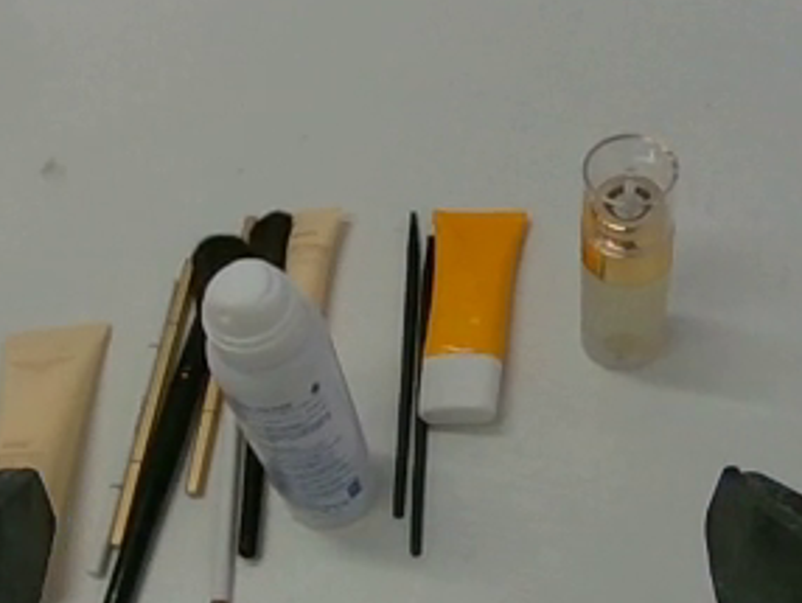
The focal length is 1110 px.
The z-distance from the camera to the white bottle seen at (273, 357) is 36.1 cm.
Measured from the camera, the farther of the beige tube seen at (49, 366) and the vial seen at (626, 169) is the beige tube.
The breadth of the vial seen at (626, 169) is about 3.4 cm.
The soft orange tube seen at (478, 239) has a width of 3.5 cm.
